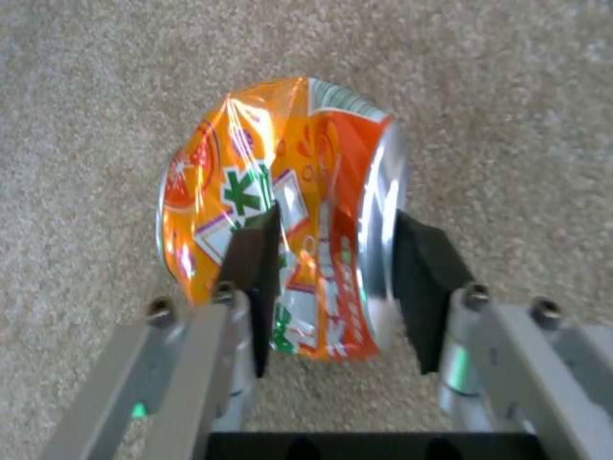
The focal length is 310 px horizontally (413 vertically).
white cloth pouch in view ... false
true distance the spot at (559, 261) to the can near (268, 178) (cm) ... 12.4
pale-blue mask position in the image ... no pale-blue mask in view
